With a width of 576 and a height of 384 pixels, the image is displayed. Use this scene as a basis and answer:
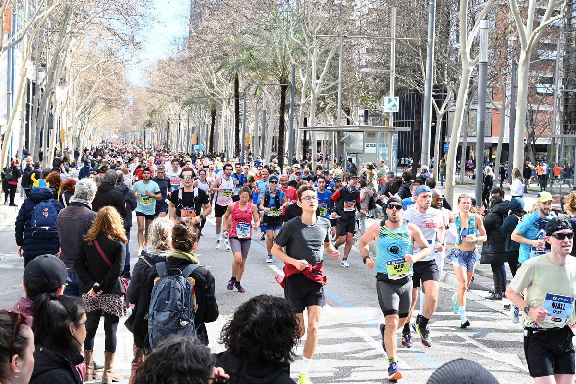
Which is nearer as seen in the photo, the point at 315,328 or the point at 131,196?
the point at 315,328

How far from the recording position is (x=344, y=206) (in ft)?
47.4

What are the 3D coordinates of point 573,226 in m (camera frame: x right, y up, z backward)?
(3.26, -0.40, -8.70)

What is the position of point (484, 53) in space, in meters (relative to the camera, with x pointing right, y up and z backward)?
(4.05, 2.87, -15.73)

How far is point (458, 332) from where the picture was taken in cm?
905

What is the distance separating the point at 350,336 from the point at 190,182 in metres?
6.24

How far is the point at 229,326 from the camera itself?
3.69 m

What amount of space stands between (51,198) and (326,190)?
23.5ft

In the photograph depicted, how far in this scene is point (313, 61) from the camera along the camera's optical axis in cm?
3712

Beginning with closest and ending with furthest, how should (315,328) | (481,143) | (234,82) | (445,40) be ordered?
(315,328) < (481,143) < (445,40) < (234,82)

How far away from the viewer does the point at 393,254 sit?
7297 millimetres

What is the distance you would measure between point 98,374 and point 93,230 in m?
1.37

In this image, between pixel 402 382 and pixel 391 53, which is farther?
pixel 391 53

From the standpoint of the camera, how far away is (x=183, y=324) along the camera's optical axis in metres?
5.15

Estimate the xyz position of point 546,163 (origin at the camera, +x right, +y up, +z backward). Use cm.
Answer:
(1321, 146, -3906)

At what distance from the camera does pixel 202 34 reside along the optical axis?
147 feet

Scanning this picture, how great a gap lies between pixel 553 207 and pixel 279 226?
37.0ft

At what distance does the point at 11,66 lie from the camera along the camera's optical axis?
157 feet

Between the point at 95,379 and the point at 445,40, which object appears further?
the point at 445,40

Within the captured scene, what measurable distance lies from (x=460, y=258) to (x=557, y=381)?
13.4 feet

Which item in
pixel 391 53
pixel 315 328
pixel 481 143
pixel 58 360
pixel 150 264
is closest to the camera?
pixel 58 360

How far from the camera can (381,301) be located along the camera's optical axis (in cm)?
727

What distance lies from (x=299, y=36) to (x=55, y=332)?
126 ft
